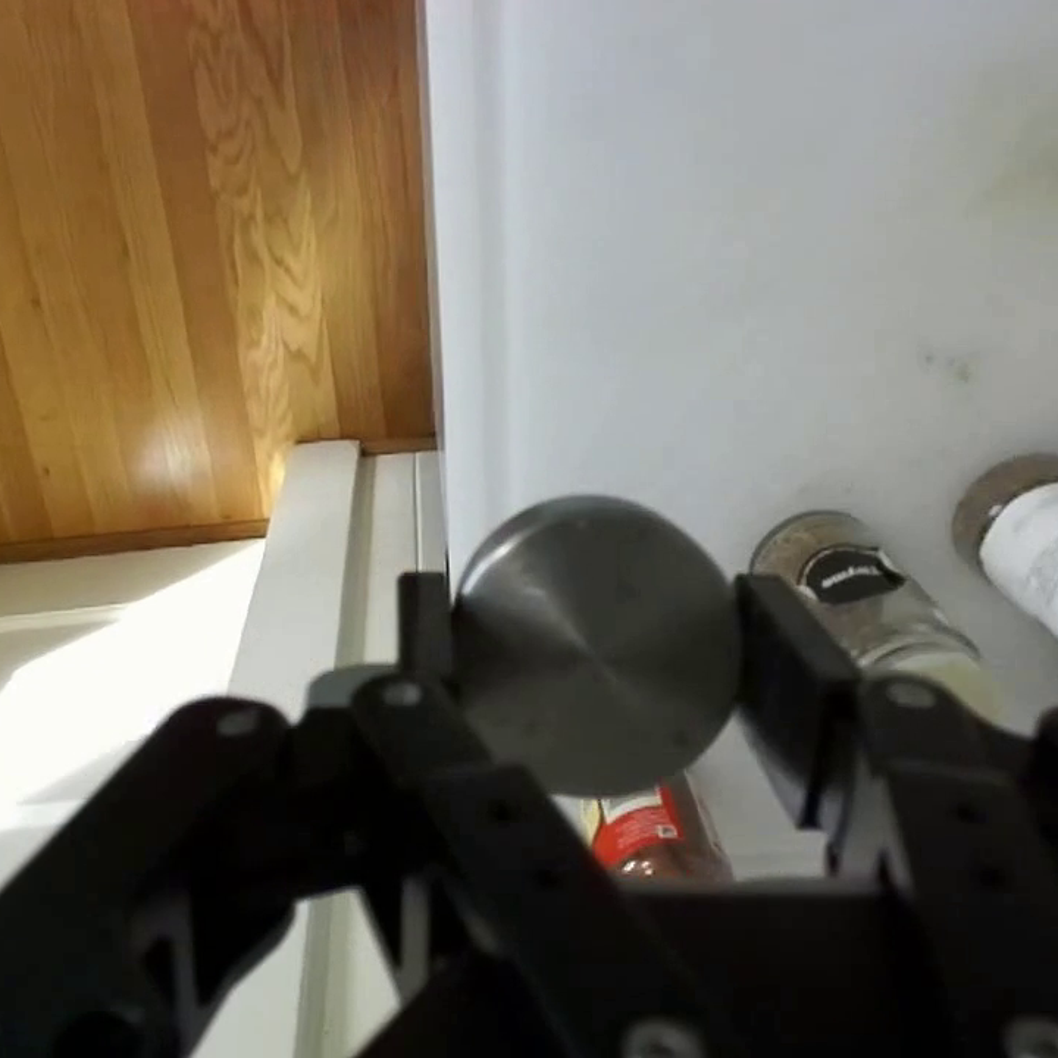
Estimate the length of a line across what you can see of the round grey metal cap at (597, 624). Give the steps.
Physical span ≈ 4.4 cm
Endpoints: (597, 497), (597, 795)
Span in pixels = 795 − 497 = 298 px
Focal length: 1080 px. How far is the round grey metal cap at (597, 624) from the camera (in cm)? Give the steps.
Distance = focal length × physical span / span in pixels = 1080 × 4.4 / 298 = 15.9 cm
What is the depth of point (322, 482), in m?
1.248
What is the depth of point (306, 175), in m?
1.248
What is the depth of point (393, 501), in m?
1.260
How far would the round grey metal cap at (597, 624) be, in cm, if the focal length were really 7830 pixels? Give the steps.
Distance = focal length × physical span / span in pixels = 7830 × 4.4 / 298 = 115.6 cm
